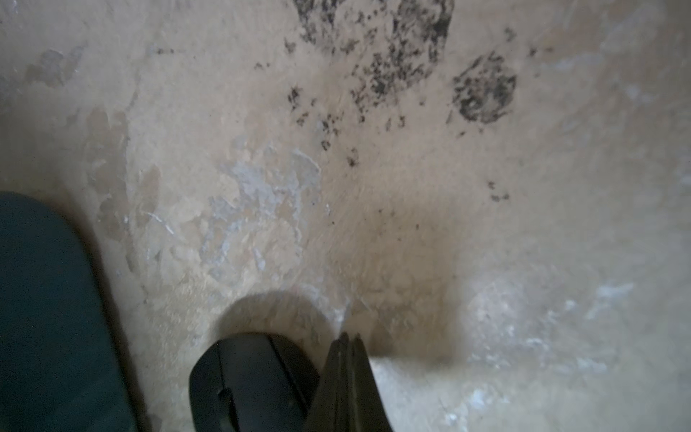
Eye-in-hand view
[request] How far does the camera sit from the surface at (380, 252), in cm? Reply in plain English.
[reply] About 9.1 centimetres from the camera.
[request] Please tell me the depth of the surface at (456, 198) as seen from the camera. [cm] Reply in plain English.
[reply] About 8.3 centimetres from the camera.
[request] Does the surface at (209, 30) appear deeper in the image than the surface at (560, 75)? Answer yes or no.
[reply] Yes.
[request] How far does the surface at (267, 120) lie from the point of view of this shot, in cm? Reply in plain English.
[reply] Looks like 9.4 centimetres.
[request] Estimate the camera's range to the surface at (594, 181). [cm] Reply in plain English.
[reply] It's about 7.4 centimetres away.
[request] At what distance from the camera does the surface at (425, 125) appear, in cm? Reply in plain English.
[reply] Looks like 8.2 centimetres.
